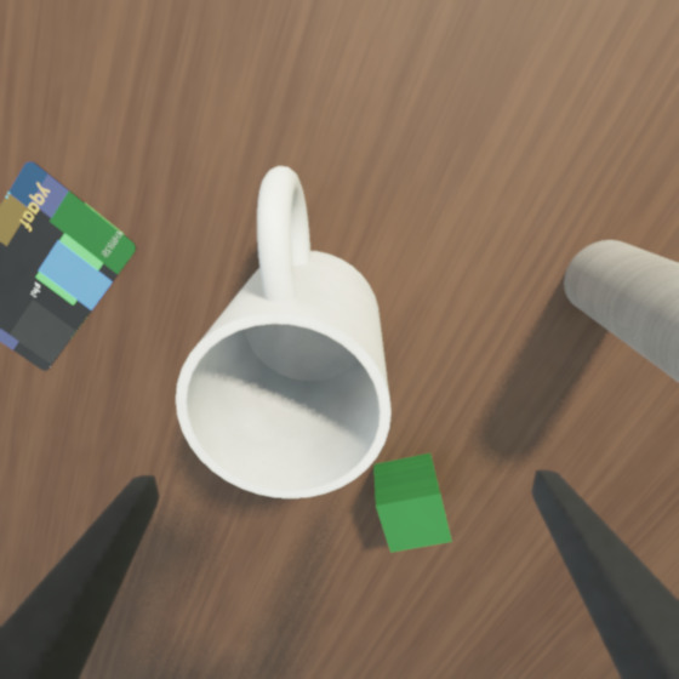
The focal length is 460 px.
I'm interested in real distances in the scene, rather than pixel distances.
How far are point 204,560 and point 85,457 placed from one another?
0.307 feet

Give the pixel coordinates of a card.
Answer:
(52,264)

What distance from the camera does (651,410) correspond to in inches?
8.93

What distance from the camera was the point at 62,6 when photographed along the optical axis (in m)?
0.170

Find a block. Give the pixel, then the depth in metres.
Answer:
[410,503], 0.216 metres

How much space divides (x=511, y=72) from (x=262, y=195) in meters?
0.112

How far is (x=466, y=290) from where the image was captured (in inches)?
8.12

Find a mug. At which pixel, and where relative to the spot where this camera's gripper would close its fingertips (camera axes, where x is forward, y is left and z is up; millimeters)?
[289,376], offset (127, 25, 12)

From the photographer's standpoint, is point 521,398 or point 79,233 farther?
point 521,398

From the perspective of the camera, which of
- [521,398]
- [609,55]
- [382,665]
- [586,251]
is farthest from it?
[382,665]

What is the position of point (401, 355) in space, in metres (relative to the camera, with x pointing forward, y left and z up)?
(0.220, -0.030, -0.008)

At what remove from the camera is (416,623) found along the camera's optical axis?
0.962 feet

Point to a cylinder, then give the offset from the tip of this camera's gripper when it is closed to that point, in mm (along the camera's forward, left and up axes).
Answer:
(629, 298), offset (60, -97, 44)

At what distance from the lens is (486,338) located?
21.5cm

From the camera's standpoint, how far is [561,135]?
18.0 cm

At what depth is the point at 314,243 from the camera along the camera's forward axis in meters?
0.200

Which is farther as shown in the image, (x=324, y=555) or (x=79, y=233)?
(x=324, y=555)

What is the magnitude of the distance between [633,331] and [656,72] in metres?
0.101

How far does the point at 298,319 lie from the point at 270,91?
0.342 ft

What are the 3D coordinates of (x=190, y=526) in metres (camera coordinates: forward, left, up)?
(0.268, 0.087, -0.109)

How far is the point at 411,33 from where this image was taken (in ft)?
0.554
